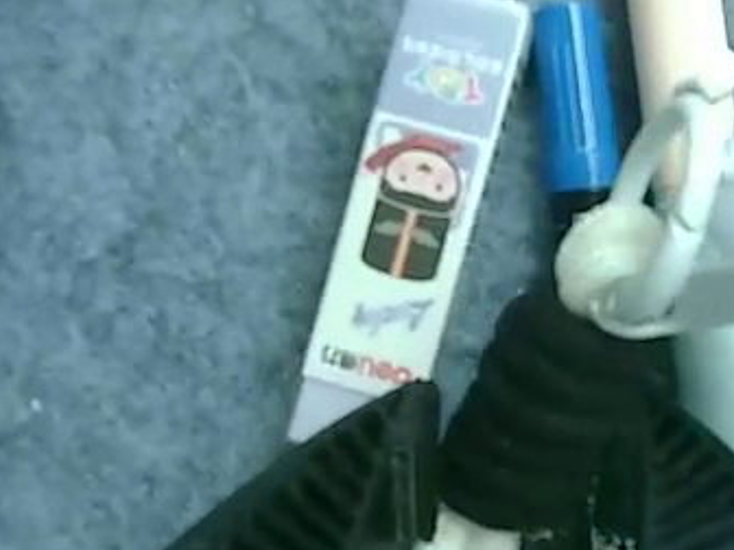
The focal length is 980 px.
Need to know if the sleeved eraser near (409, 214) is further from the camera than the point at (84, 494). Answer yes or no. No
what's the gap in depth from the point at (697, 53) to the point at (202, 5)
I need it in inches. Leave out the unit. 0.8
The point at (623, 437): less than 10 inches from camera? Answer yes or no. Yes
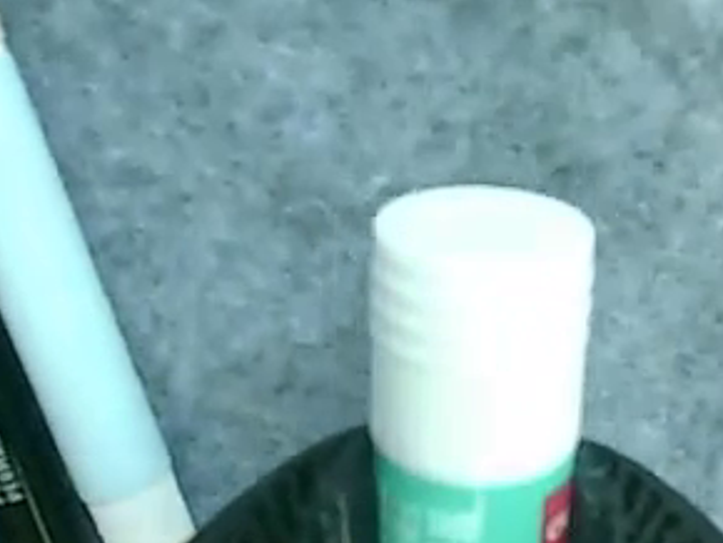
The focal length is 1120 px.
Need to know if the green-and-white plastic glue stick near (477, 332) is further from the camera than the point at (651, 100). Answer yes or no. No
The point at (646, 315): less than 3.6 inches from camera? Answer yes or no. No
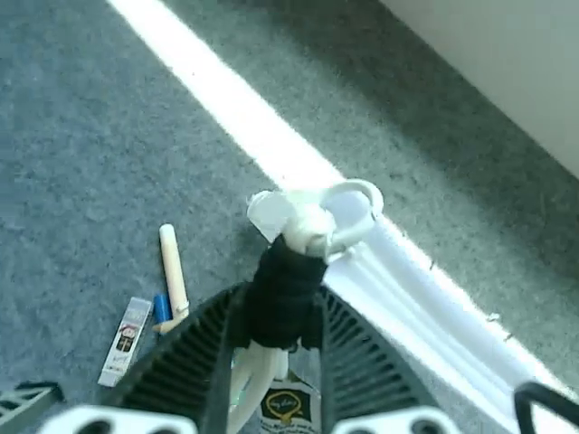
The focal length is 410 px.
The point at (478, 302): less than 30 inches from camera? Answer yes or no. Yes
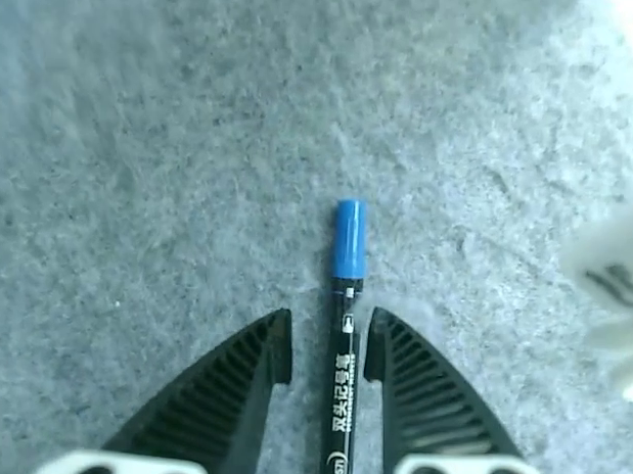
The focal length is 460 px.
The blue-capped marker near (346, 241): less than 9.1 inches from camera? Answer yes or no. Yes
